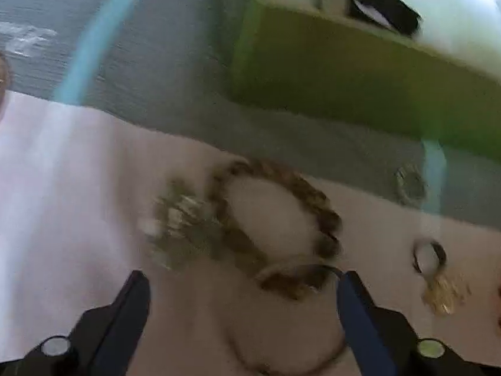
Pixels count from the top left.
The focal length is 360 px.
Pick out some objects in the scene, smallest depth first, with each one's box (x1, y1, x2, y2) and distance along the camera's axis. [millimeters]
- brown beaded bracelet: [206, 160, 342, 301]; 156 mm
- silver ring: [395, 163, 427, 208]; 184 mm

